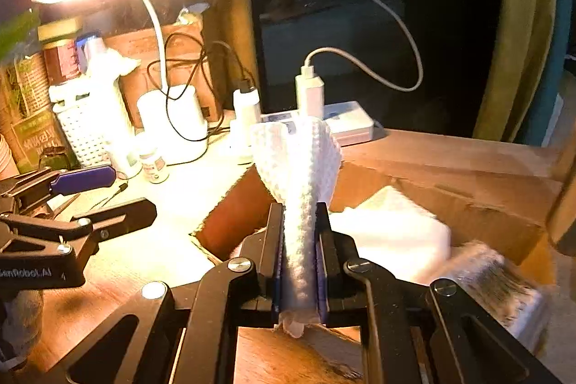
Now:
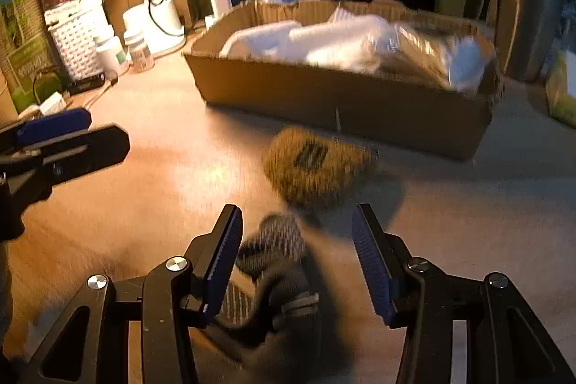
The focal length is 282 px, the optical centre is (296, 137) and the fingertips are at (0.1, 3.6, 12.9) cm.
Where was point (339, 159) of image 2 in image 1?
out of view
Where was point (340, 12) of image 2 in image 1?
[393, 193]
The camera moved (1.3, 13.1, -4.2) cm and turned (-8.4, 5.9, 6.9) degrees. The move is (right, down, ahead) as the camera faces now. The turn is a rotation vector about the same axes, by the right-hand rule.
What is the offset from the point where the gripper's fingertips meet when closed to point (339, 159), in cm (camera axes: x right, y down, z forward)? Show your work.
Same point in image 1: out of view, so can't triangulate
Depth ≈ 17.3 cm
Right of the camera = (x − centre x) × depth / focal length = (339 − 296) × 17.3 / 282 = 2.6 cm
Down from the camera = (y − centre y) × depth / focal length = (159 − 137) × 17.3 / 282 = 1.3 cm
From the fingertips = (right, down, depth) − fingertips = (2.6, 1.3, 17.3) − (0.1, 3.6, 12.9) = (2.5, -2.3, 4.4) cm
If I closed now, would that point be between the fingertips? no
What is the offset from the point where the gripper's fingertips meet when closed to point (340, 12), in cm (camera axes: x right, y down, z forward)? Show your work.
Same point in image 1: (393, 193)
Lens distortion: too large to triangulate
Depth ≈ 25.8 cm
Right of the camera ≈ 4.4 cm
Down from the camera ≈ -12.4 cm
From the fingertips = (right, down, depth) − fingertips = (4.4, -12.4, 25.8) − (0.1, 3.6, 12.9) = (4.3, -16.0, 12.9) cm
If I closed now, would that point be between the fingertips? no
